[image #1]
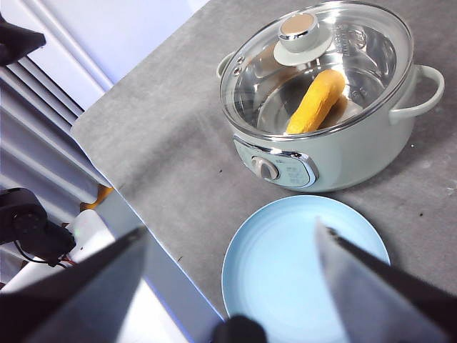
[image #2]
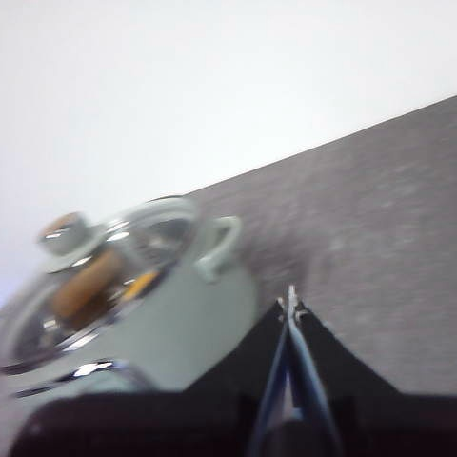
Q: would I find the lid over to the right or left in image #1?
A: Right.
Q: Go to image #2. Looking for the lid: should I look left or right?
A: Left.
